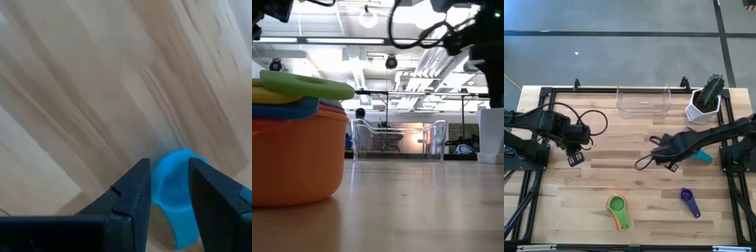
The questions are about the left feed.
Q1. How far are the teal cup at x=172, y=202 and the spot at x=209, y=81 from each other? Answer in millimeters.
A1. Close to 130 millimeters.

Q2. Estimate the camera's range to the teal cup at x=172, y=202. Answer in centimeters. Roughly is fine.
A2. It's about 22 centimeters away.

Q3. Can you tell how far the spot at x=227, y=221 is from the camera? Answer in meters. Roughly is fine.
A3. The camera is 0.06 meters from the spot at x=227, y=221.

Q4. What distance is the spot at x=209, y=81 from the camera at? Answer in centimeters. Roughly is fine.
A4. I'd estimate 24 centimeters.

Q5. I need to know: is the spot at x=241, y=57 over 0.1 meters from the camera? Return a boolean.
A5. true

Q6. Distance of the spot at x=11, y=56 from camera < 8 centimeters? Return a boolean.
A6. false

